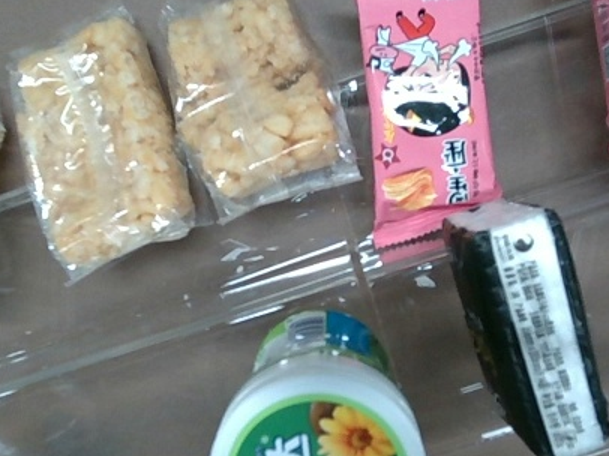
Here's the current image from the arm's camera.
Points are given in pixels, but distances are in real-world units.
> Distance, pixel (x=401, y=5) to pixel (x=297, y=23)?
5.8 centimeters
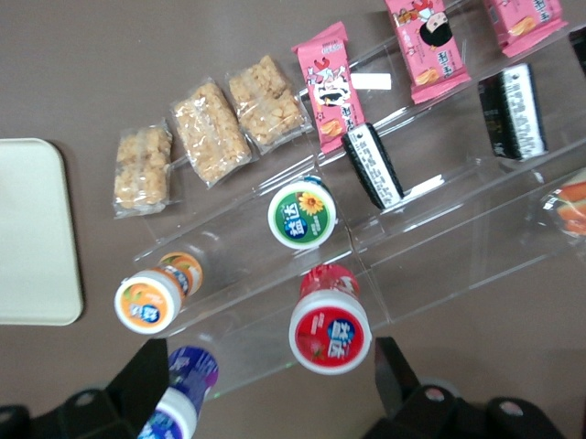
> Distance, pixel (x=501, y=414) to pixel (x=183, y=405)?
24.3 centimeters
